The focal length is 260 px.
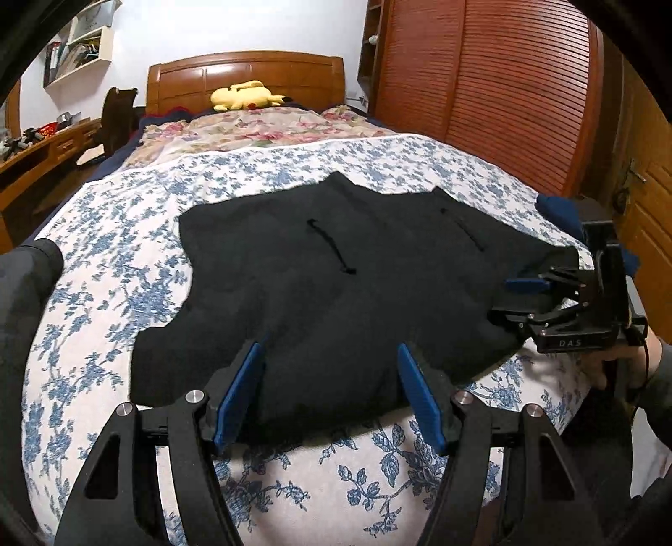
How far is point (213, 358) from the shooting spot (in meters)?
0.135

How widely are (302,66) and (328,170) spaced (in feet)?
5.267

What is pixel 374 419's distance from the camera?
0.139 m

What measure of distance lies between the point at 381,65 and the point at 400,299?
1868 millimetres

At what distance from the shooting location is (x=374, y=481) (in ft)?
0.353

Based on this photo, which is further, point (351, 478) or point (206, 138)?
point (206, 138)

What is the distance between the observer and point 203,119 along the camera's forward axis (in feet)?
3.815

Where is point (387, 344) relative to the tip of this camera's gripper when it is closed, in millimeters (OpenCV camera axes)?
(36, 3, 21)

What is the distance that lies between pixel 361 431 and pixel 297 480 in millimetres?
48

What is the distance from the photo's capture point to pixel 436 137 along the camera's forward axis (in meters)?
1.099

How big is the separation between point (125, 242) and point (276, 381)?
0.334m

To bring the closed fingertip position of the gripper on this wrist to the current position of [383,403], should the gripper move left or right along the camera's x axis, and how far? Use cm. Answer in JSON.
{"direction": "right", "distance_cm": 3.1}

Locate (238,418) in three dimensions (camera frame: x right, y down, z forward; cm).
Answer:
(-3.3, 4.9, 8.1)

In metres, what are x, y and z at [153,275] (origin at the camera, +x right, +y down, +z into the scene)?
(-0.198, -0.008, 0.243)

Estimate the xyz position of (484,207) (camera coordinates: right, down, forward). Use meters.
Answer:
(0.362, -0.175, 0.506)

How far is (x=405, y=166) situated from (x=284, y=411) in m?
0.684

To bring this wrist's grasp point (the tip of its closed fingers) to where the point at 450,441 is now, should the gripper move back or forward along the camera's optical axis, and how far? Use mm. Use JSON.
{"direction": "back", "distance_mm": 71}

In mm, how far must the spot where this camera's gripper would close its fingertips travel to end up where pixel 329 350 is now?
11

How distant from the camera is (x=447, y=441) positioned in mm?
60

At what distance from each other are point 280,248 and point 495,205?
560 millimetres

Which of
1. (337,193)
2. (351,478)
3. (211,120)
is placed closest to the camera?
(351,478)

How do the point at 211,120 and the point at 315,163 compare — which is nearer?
the point at 315,163

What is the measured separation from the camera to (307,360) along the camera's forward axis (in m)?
0.134

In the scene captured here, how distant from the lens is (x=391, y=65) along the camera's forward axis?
1.202 m

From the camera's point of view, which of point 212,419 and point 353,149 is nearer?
point 212,419

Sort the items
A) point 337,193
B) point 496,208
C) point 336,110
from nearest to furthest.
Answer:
point 337,193 → point 496,208 → point 336,110

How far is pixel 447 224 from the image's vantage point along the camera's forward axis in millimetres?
313
